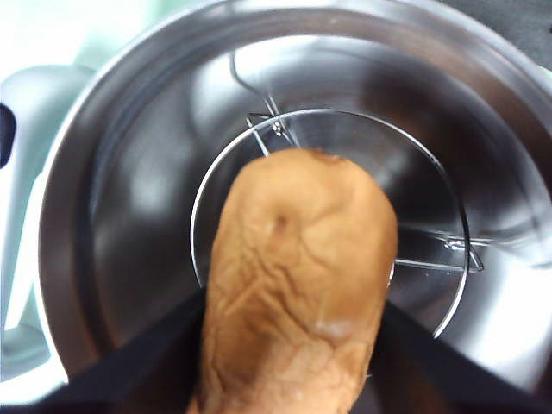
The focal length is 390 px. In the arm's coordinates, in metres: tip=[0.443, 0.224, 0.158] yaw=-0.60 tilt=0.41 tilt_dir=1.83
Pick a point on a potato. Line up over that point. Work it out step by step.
Potato: pixel (297, 284)
Where the gripper would land: (286, 299)
Offset right in the image ≈ 0.015 m
Offset up in the image ≈ 0.017 m
Image right, in the arm's axes = (cos(yaw), sin(yaw)) = (cos(-0.60), sin(-0.60)) = (0.825, -0.565)
Image up, in the arm's axes = (-sin(yaw), cos(yaw)) = (0.565, 0.825)
Move = offset right × image right + offset up × image up = 0.015 × (0.825, -0.565) + 0.017 × (0.565, 0.825) = (0.022, 0.006) m
New position = tip + move = (0.443, 0.224) + (0.022, 0.006) = (0.465, 0.230) m
Length of the move = √(0.022² + 0.006²) = 0.023 m
Lined up before the move (within 0.02 m)? 0.023 ≥ 0.02, so no
